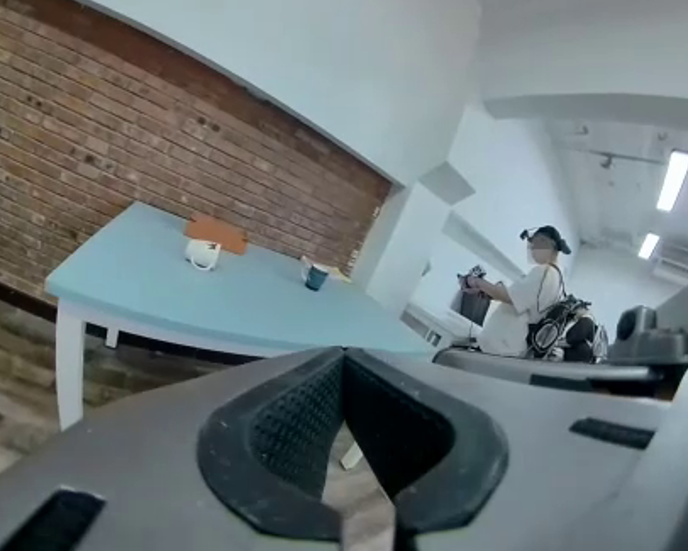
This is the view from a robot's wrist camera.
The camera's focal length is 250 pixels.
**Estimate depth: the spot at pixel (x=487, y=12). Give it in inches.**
I'd estimate 46.7 inches.

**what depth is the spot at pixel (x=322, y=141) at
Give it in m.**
Looks like 1.191 metres.

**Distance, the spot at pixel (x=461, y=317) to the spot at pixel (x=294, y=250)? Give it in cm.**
Approximately 174.4 centimetres.

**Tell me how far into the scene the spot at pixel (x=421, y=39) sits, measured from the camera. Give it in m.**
Depth: 1.057 metres.

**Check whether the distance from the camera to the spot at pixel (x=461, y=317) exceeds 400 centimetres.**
no

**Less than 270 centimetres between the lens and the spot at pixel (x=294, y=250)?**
yes

